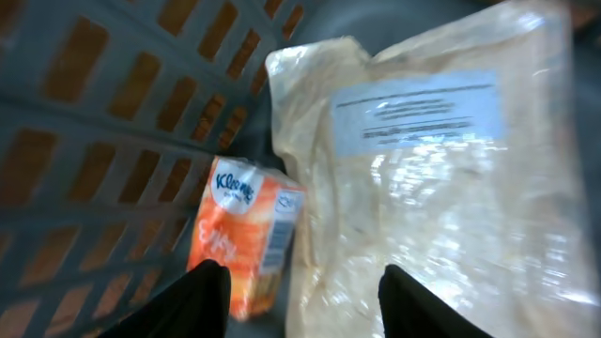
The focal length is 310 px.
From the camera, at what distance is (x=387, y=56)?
0.165 metres

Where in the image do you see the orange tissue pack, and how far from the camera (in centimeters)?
[240, 234], 15.0 centimeters

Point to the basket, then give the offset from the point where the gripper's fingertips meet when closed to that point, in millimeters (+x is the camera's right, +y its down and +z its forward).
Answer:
(103,122), offset (-68, -50, 10)

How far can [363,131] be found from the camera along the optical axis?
0.470 feet

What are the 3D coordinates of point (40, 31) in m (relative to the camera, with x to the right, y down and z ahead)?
(-0.068, -0.036, 0.078)

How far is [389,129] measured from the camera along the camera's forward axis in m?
0.140

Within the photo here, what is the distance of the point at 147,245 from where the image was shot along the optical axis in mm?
162

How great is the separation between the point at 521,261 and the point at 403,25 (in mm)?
136

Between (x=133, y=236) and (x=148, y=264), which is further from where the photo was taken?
(x=148, y=264)

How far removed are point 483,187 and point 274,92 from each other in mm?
117

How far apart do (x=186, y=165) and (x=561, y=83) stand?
187mm

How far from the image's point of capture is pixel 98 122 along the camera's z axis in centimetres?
10.4

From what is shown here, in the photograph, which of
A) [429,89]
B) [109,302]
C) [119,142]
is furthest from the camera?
[109,302]

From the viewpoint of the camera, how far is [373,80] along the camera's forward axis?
14.7 centimetres

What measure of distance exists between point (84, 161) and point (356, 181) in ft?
0.363

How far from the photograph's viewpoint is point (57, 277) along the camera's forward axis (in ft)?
0.402

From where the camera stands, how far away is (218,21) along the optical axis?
0.126 m

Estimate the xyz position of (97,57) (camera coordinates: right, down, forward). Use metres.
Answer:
(-0.063, -0.035, 0.093)

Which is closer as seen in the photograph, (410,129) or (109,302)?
(410,129)

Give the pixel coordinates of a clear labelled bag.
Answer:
(440, 188)
